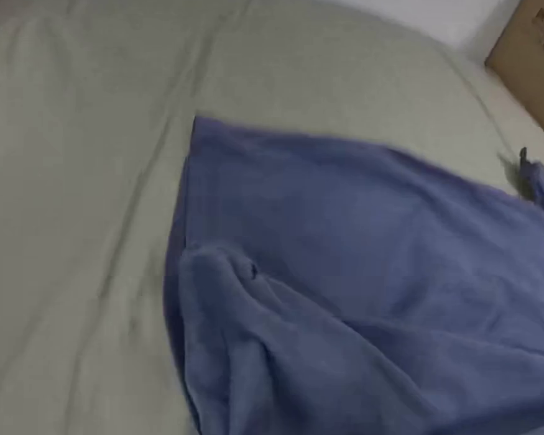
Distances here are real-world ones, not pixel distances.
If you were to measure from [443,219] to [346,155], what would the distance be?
10.3 centimetres

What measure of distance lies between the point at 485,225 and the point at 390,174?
0.371ft

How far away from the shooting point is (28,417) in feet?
0.407

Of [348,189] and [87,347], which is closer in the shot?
[87,347]

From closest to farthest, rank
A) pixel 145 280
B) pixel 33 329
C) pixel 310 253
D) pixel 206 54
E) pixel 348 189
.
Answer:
pixel 33 329, pixel 145 280, pixel 310 253, pixel 348 189, pixel 206 54

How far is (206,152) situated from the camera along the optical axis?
11.14 inches

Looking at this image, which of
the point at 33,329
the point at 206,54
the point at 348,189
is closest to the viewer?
the point at 33,329

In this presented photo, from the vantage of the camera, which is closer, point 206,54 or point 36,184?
point 36,184

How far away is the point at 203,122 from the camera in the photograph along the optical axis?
31.3 cm

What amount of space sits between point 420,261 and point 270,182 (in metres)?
0.129

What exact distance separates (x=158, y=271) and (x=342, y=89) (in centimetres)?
35.0

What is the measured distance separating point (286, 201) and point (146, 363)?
0.152 metres

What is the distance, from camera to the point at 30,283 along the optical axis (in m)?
0.173

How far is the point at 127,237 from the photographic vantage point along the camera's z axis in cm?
21.2

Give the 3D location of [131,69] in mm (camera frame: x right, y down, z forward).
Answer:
(-147, -174, 364)

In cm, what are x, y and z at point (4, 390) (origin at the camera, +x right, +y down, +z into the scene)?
(-13.6, 8.0, 12.8)

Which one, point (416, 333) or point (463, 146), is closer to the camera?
point (416, 333)

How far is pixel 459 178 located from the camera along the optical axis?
360mm

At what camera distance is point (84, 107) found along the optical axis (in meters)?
0.300

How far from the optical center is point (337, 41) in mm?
595

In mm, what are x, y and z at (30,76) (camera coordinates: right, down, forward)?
(-262, -183, 332)

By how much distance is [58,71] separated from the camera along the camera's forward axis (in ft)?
1.128

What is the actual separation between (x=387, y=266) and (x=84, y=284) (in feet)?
0.661
